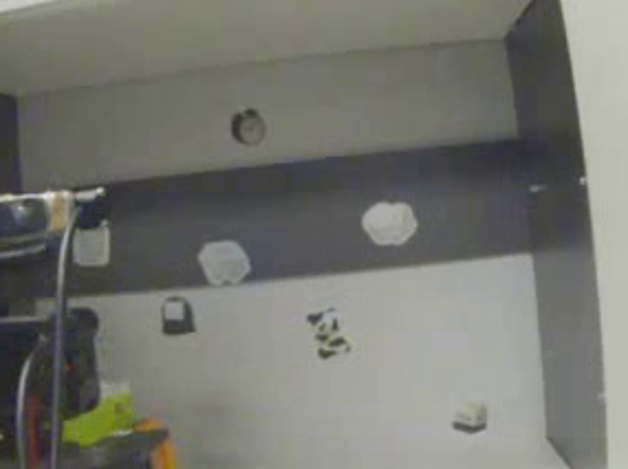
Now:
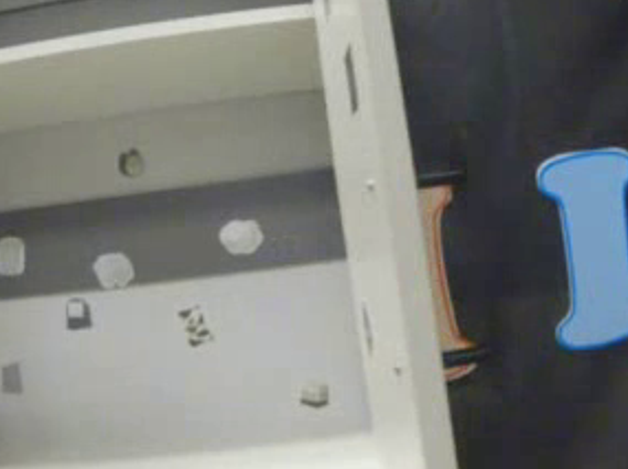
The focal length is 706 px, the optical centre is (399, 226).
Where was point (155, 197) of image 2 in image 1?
[278, 170]
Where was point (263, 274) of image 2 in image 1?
[414, 270]
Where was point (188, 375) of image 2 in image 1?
[316, 395]
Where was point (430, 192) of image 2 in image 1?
hidden
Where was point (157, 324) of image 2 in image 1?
[279, 331]
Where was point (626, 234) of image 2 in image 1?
out of view
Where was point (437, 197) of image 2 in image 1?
hidden
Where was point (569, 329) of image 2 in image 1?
out of view
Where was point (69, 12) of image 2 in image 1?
out of view
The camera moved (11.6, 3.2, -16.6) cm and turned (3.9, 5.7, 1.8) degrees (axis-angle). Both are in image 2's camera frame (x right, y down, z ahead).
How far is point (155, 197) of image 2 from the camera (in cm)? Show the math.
In image 1: (278, 170)
Lens distortion: too large to triangulate
Depth: about 83.4 cm
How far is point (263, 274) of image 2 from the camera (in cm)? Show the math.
In image 1: (414, 270)
Lens distortion: too large to triangulate
Depth: about 84.6 cm
